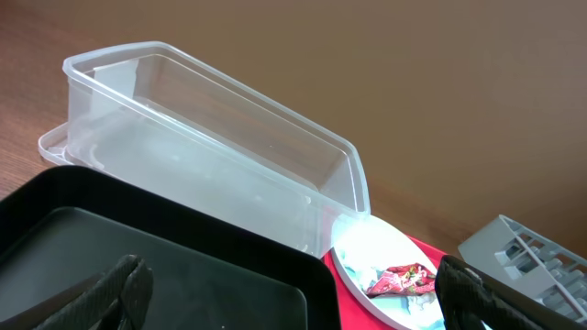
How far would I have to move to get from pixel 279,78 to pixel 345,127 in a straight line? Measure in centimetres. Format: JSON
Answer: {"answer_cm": 16.4}
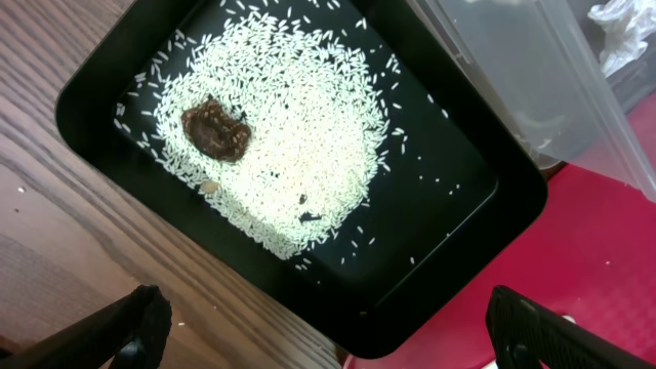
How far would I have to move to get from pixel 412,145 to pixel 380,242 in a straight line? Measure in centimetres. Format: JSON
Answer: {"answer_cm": 8.0}
